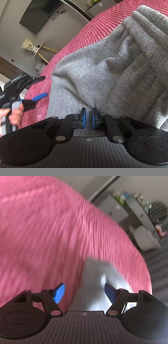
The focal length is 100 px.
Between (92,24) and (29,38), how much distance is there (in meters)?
2.239

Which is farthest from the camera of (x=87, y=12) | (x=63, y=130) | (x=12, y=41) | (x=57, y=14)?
(x=12, y=41)

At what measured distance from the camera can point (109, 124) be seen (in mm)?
76

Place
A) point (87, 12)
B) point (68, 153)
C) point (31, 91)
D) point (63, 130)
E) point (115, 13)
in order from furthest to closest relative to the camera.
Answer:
point (87, 12) → point (31, 91) → point (115, 13) → point (63, 130) → point (68, 153)

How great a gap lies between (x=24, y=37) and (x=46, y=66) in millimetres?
1969

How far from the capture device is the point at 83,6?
137.8cm

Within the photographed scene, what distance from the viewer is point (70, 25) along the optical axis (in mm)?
1810

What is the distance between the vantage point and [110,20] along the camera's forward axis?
0.355m

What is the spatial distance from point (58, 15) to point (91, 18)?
726mm

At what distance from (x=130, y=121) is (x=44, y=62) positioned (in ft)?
8.782

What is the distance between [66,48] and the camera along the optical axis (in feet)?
1.941

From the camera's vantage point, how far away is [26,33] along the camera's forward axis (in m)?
1.875

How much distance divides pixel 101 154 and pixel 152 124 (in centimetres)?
5.7

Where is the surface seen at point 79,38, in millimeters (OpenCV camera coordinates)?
(-29, -260, 513)

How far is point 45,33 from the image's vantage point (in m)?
1.941

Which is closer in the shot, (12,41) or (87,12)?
(87,12)

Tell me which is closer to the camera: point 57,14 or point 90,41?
point 90,41

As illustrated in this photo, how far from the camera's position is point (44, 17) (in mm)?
1557

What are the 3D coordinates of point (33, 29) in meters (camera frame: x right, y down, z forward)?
(-1.177, -1.266, 1.742)

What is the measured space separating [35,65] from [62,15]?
1742mm

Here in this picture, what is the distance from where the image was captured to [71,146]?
0.049 meters

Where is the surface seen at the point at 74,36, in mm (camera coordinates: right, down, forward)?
(-225, -1078, 2002)

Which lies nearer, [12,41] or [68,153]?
[68,153]
